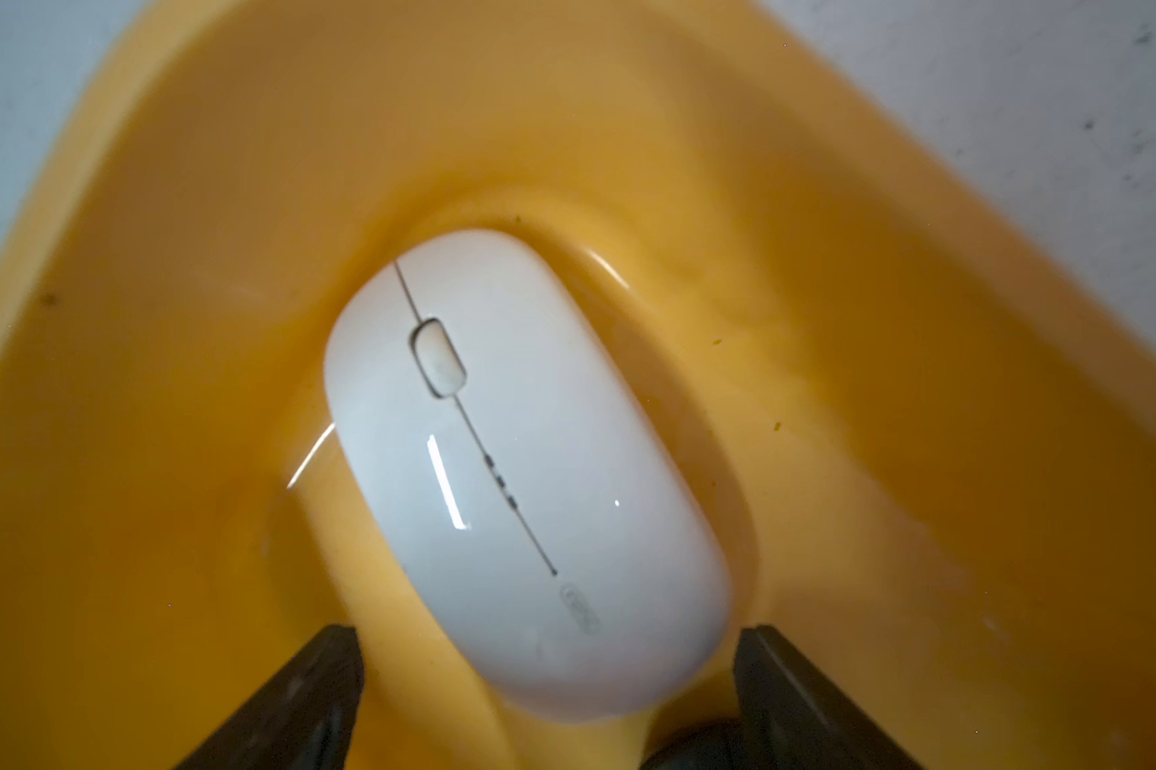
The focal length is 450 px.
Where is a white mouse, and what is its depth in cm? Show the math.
Position in the image: (535, 511)
Opposite edges: (397, 558), (642, 411)
Apparent span = sqrt((642 - 397)^2 + (558 - 411)^2) = 286 px
Actual span ≈ 5.5 cm
Distance from the camera = focal length * actual span / apparent span = 450 * 5.5 / 286 = 8.7 cm
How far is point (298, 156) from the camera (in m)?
0.066
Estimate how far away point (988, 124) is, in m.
0.101
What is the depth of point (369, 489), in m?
0.087
